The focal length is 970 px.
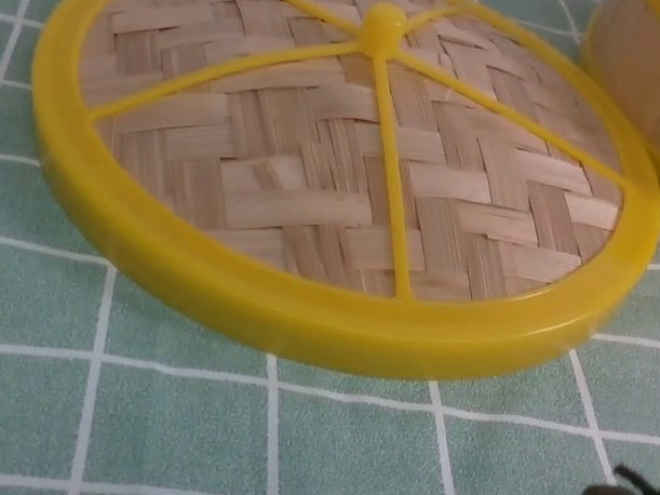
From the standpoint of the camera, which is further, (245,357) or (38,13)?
(38,13)

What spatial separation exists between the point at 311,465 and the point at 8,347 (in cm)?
8.4

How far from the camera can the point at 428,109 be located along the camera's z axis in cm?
32.1

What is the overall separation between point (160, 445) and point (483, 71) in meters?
0.19

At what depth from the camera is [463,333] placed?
0.896 feet

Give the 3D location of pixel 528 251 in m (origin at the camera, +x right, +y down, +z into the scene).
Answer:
(0.060, 0.001, 0.302)

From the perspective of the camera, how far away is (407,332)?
0.879 ft

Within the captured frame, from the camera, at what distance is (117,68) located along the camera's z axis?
0.31 meters

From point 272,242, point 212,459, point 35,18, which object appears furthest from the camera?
point 35,18

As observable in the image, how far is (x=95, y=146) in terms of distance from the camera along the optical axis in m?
0.29

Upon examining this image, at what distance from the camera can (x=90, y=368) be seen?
0.25 metres

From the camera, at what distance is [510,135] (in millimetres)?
331

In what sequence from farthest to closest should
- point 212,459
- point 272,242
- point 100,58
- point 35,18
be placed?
1. point 35,18
2. point 100,58
3. point 272,242
4. point 212,459

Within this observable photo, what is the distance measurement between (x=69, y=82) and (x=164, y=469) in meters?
0.13

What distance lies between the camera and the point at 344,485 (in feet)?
0.80

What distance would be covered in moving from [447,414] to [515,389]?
0.085 feet

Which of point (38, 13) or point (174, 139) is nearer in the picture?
point (174, 139)

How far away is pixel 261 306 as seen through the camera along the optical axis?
0.26 m

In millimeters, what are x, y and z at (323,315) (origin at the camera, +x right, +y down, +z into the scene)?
(-2, 18, 264)

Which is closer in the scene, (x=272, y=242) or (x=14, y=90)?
(x=272, y=242)

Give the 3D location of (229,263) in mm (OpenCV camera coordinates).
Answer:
(-28, 4, 268)

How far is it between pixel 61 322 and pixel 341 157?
0.320 ft
